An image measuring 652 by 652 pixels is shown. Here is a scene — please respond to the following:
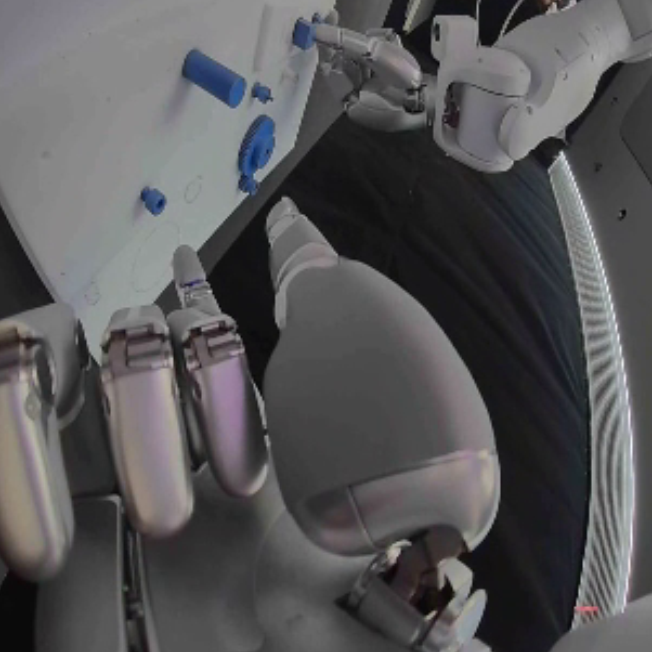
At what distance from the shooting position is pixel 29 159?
69 mm

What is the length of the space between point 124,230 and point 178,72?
88 mm

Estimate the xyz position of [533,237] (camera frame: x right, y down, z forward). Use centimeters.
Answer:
(143.9, -43.0, 169.3)

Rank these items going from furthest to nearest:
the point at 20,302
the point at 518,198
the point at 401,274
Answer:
the point at 518,198 → the point at 401,274 → the point at 20,302

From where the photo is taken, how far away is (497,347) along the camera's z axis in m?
1.091

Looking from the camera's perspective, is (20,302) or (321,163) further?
(321,163)

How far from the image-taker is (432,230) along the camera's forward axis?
1157 millimetres

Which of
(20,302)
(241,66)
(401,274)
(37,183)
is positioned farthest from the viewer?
(401,274)

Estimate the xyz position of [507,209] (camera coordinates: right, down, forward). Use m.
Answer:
(1.205, -0.563, 1.646)

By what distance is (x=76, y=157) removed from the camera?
0.301ft

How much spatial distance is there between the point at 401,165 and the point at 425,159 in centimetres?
23.8

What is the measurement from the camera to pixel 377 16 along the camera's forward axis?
0.477 m

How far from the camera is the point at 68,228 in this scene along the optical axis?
0.107 m

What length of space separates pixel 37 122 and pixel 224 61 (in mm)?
140

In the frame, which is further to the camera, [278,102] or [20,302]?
[278,102]

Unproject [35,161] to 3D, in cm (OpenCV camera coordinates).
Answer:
(-12.0, -5.2, 7.2)

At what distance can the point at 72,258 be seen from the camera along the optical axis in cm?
11.9

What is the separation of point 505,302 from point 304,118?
1198mm

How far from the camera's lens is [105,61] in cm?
8.0

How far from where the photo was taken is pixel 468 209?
138.4 centimetres

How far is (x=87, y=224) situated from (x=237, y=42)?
0.153 metres

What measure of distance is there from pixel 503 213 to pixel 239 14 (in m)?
1.888
